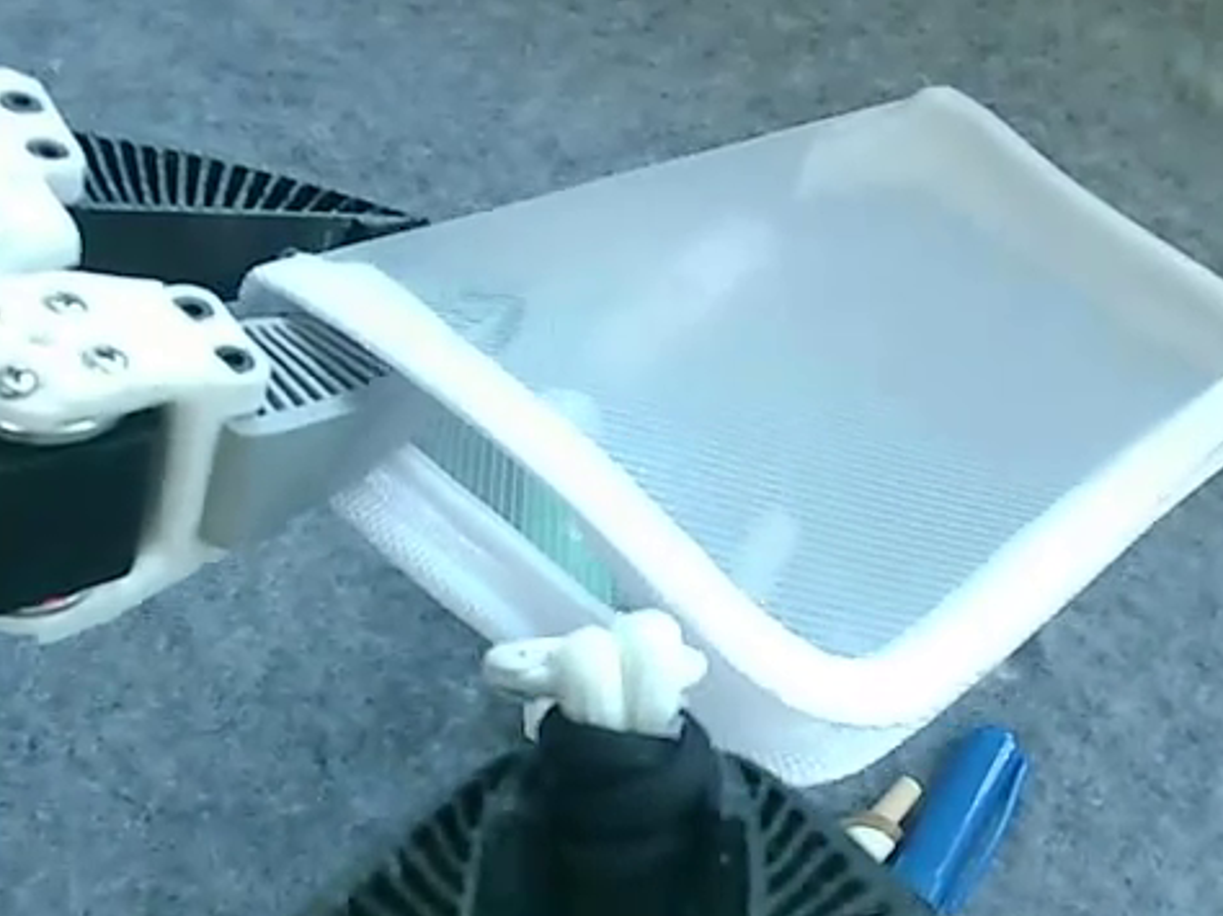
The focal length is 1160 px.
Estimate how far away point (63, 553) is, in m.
0.151
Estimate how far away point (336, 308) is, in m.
0.177
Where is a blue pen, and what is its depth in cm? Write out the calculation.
Location: (955, 808)
Edges: (923, 791), (1002, 835)
Apparent span = √((1002 − 923)² + (835 − 791)²) = 90 px
Physical span ≈ 1.8 cm
Depth = focal length × physical span / apparent span = 1160 × 1.8 / 90 = 23.2 cm
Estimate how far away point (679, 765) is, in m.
0.115
